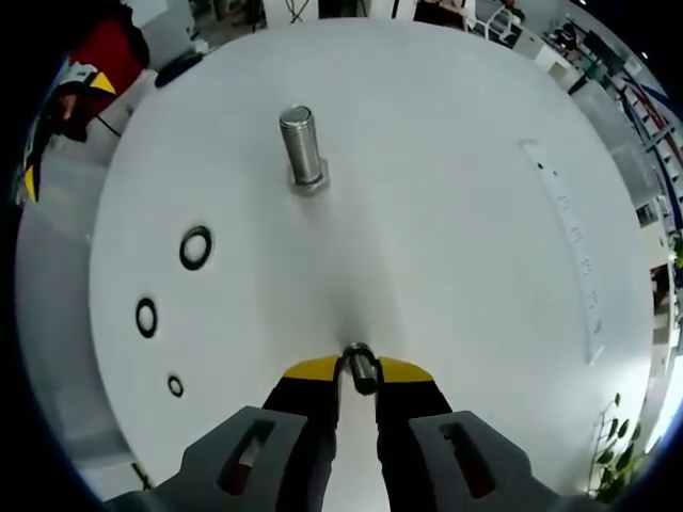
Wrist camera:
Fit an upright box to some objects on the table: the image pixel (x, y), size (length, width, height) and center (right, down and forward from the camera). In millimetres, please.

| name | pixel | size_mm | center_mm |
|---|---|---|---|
| large silver bolt | [297, 124] | [24, 22, 65] | [-22, -60, 132] |

